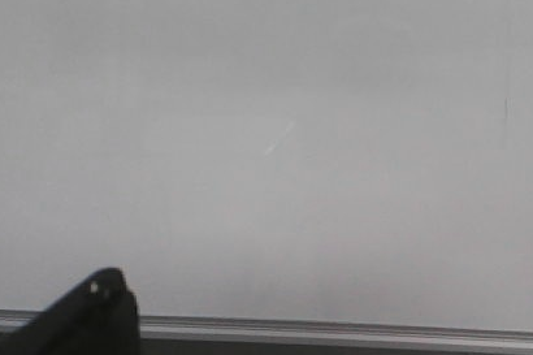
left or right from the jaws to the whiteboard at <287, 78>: left
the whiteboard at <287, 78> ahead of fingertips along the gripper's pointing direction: 197 mm
